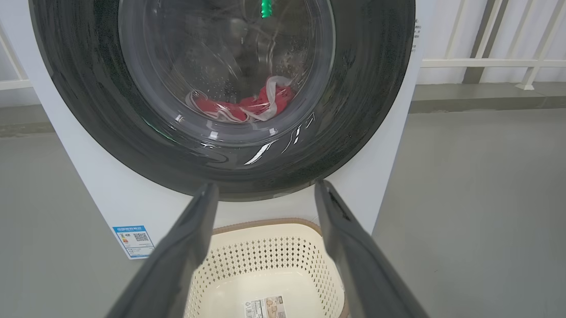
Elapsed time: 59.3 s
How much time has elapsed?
59.3 seconds
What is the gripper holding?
The gripper isn't holding anything; its fingers are open.
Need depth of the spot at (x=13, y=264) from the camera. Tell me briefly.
That's 54.7 centimeters.
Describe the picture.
An open gripper is in front of a white front-loading washing machine with a red and white cloth item inside, and a cream basket sits below on a grey floor.
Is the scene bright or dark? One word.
Bright
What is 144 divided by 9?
144 divided by 9 is 16.
